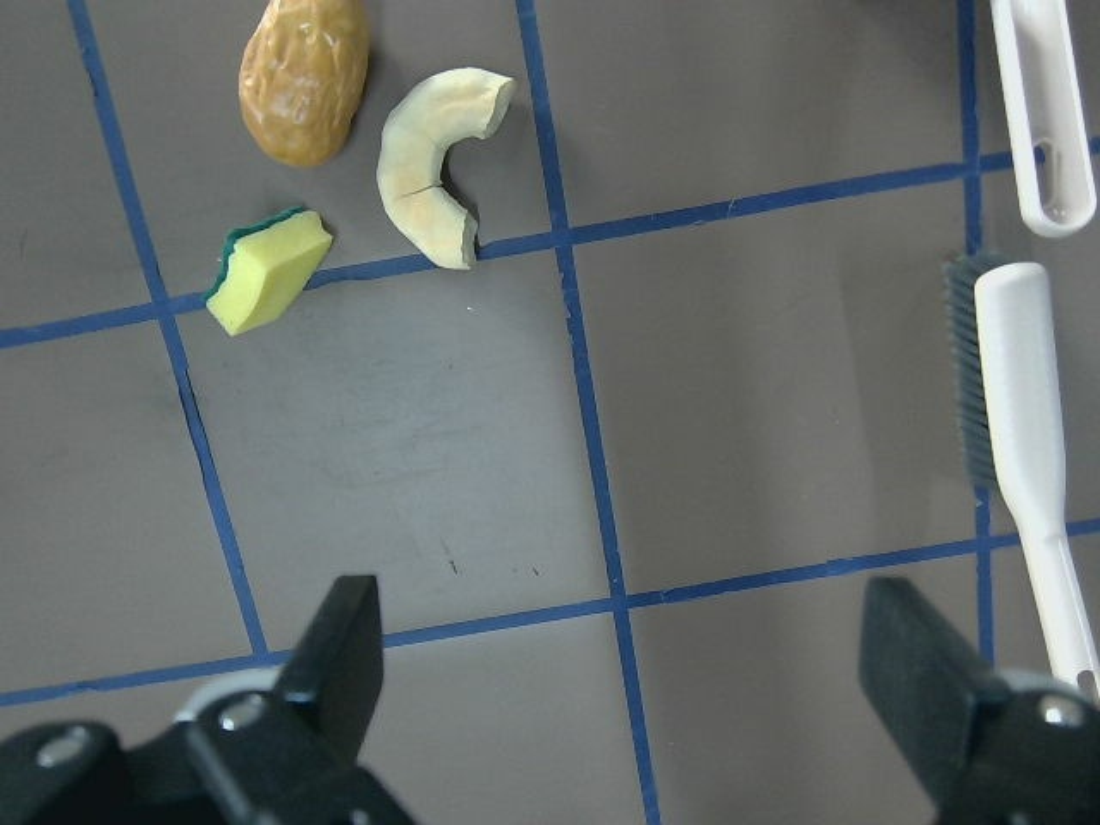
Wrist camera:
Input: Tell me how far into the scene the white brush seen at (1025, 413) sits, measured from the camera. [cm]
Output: 43 centimetres
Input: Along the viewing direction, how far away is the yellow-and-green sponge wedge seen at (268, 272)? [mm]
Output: 412 millimetres
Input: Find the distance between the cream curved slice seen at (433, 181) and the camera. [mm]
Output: 430 millimetres
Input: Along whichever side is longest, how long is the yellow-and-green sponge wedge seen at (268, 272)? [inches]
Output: 3 inches
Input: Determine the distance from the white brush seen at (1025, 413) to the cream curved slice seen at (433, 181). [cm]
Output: 34 centimetres
